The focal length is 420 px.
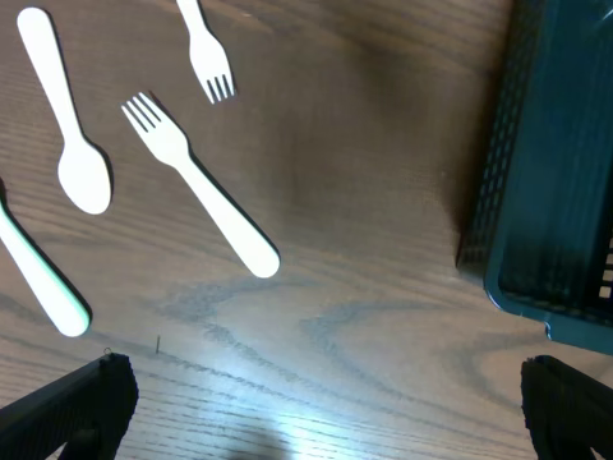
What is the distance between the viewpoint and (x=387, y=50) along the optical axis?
320mm

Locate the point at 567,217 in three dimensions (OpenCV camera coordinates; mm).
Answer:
(200, -9, 309)

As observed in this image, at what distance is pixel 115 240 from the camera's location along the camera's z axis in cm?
30.7

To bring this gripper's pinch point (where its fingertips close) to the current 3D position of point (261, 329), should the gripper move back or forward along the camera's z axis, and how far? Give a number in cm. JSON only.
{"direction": "forward", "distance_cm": 20.9}

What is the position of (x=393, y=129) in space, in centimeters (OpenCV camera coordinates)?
(6.7, -7.7, 31.6)

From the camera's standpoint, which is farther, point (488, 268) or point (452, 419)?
point (452, 419)

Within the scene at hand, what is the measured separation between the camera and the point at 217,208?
1.004ft

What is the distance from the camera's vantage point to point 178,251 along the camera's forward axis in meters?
0.307

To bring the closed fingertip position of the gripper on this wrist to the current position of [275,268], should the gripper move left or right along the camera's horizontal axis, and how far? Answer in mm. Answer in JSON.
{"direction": "left", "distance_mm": 25}

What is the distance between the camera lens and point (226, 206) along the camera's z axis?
12.06 inches

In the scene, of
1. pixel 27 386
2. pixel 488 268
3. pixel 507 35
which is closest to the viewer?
pixel 488 268

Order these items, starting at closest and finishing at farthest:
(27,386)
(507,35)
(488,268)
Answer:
(488,268) → (27,386) → (507,35)

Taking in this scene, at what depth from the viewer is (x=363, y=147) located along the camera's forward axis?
314mm

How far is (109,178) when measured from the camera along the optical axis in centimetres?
30.7

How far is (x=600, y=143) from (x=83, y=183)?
0.394m

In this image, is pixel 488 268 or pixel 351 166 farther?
pixel 351 166

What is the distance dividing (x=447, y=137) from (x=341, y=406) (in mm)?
218

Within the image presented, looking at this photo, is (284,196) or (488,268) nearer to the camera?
(488,268)

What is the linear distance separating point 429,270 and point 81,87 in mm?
294

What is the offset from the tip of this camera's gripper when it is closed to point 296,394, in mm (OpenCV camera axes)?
(-10, 86, 207)

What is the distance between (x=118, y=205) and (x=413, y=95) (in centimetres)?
23.7

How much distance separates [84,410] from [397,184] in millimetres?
265

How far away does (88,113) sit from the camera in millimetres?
312

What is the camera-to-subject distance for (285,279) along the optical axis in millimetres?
307

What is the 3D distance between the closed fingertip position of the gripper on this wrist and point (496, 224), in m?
0.175

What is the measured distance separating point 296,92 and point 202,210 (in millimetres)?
114

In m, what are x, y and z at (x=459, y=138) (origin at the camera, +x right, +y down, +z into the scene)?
(0.118, -0.071, 0.316)
